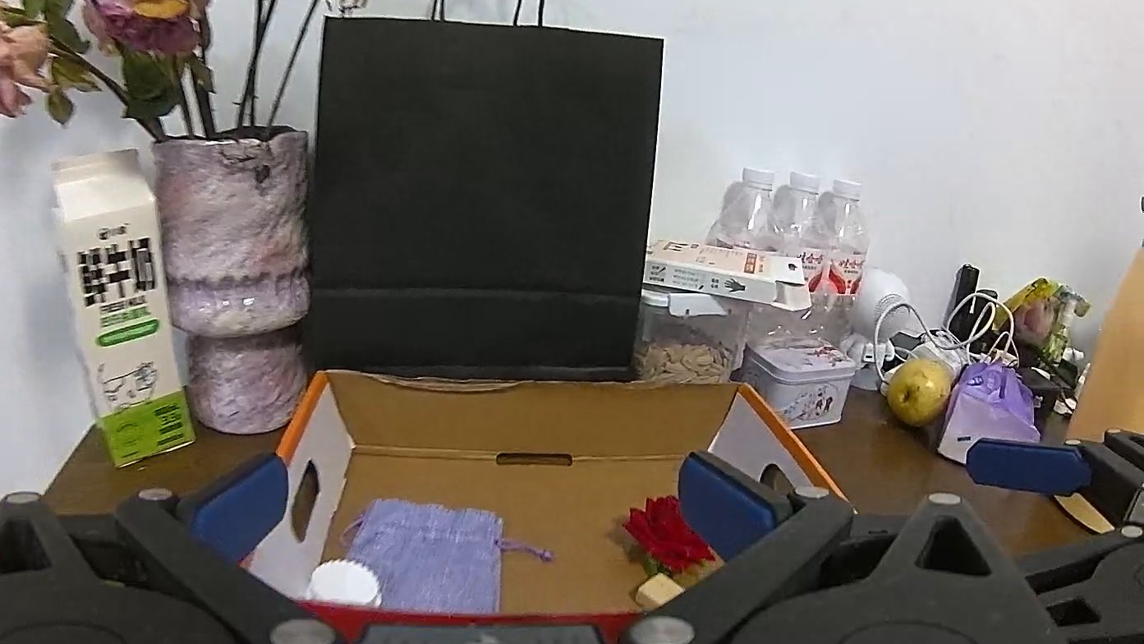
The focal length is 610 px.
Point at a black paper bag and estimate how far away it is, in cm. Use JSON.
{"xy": [480, 197], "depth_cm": 43.9}
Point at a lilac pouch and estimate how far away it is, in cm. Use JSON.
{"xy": [434, 557], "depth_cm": 34.5}
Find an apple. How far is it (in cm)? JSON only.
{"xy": [922, 383], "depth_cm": 49.0}
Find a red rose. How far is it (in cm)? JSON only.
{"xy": [662, 535], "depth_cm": 34.6}
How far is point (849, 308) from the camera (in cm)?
59.1
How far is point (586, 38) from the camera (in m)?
0.41
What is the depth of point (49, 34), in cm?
33.2
